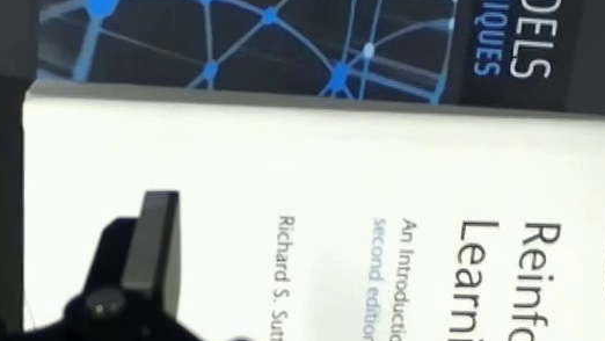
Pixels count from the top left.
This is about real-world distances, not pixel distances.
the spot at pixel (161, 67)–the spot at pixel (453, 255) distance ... 4.1 inches
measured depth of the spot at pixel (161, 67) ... 8.0 inches
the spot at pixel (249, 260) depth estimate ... 9.3 inches
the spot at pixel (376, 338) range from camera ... 9.8 inches
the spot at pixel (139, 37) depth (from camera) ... 7.9 inches
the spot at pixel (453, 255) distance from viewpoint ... 9.6 inches
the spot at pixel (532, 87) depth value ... 8.7 inches
